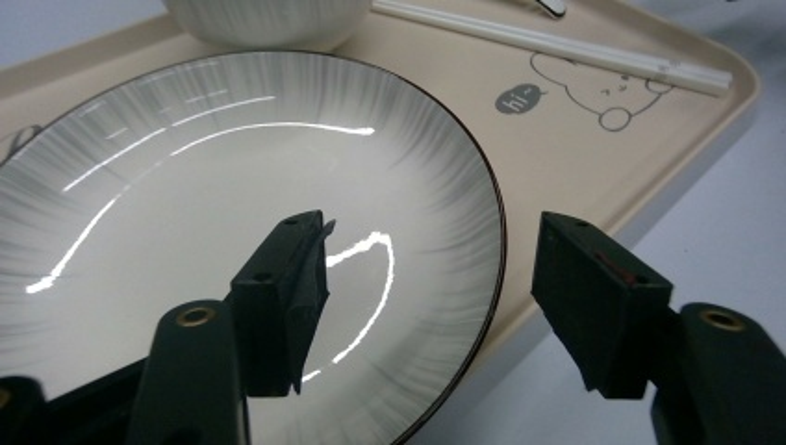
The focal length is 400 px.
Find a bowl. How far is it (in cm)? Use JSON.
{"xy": [306, 25], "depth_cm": 18.1}
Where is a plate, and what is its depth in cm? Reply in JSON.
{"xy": [241, 139], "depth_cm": 20.0}
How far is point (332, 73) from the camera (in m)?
0.191
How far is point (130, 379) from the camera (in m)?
0.064
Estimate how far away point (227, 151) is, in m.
0.197
